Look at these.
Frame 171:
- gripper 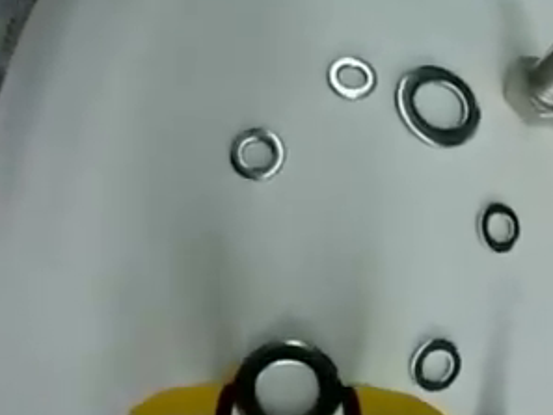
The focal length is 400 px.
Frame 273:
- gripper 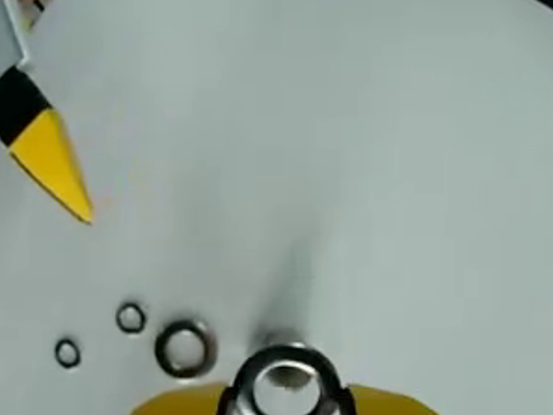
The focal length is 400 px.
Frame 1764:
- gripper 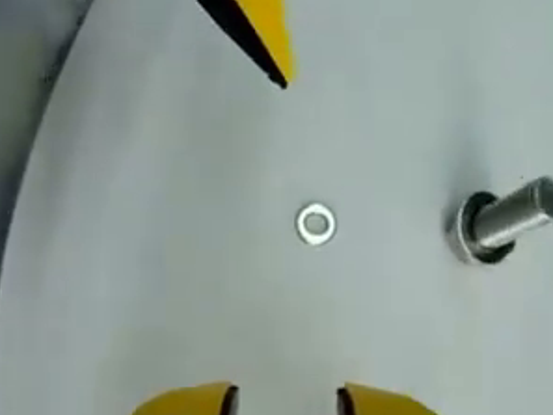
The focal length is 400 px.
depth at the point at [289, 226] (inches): 7.3
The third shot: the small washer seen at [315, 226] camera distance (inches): 7.3
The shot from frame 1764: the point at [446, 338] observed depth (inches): 6.8
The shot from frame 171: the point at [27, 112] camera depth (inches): 5.7
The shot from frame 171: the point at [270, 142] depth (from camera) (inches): 5.4
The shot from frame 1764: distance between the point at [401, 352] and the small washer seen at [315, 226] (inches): 2.9
